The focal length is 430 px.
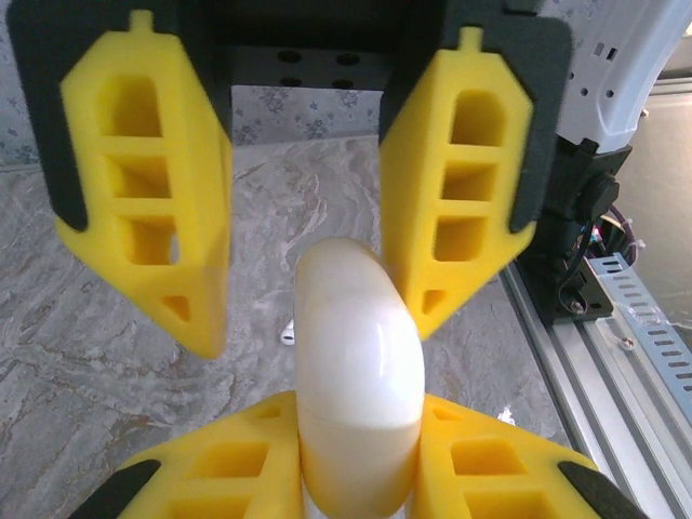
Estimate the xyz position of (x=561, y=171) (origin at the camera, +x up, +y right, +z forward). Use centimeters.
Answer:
(7.6, 17.9, 35.9)

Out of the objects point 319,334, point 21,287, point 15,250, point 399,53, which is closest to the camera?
point 319,334

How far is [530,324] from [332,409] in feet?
1.269

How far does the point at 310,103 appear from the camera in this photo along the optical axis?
658 mm

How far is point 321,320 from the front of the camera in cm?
6.9

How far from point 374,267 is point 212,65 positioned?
0.062 m

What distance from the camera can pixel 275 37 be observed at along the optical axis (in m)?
0.109

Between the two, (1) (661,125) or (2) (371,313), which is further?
(1) (661,125)

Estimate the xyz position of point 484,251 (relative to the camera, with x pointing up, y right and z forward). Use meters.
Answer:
(0.002, 0.028, 0.088)

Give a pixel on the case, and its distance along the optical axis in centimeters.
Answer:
(357, 378), 6.2 centimeters

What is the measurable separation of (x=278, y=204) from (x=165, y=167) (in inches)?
17.97

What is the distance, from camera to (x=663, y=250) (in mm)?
462

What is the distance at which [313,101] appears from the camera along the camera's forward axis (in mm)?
655

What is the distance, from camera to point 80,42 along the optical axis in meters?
0.068

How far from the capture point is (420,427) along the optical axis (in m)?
0.068

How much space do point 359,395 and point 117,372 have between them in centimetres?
39.7

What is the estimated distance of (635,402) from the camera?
35.2 centimetres

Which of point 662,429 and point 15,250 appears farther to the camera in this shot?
point 15,250
